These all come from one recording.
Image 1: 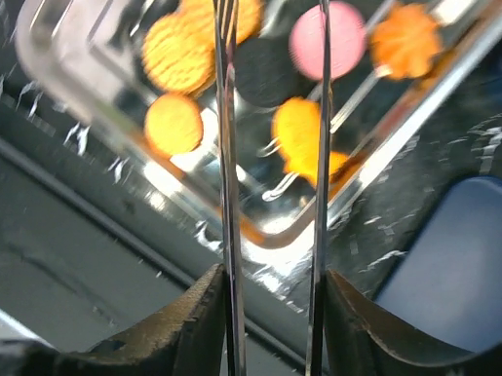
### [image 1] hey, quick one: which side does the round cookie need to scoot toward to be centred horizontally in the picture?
right

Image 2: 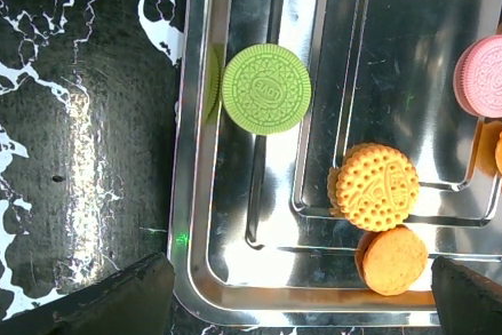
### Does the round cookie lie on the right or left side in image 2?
right

